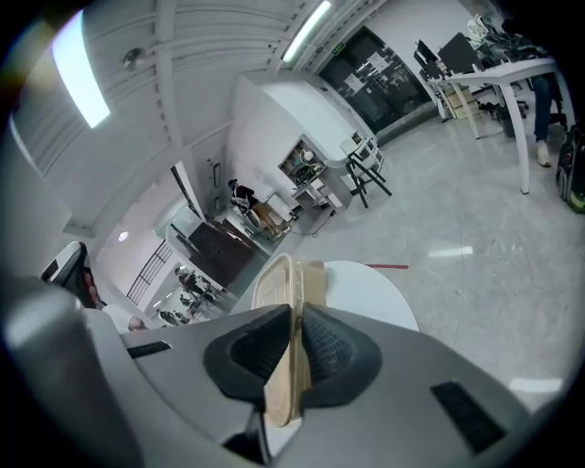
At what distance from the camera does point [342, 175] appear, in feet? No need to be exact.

~5 ft

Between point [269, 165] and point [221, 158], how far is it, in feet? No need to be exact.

~6 ft

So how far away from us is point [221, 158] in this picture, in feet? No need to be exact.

~12 ft

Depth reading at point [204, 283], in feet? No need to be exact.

~12 ft

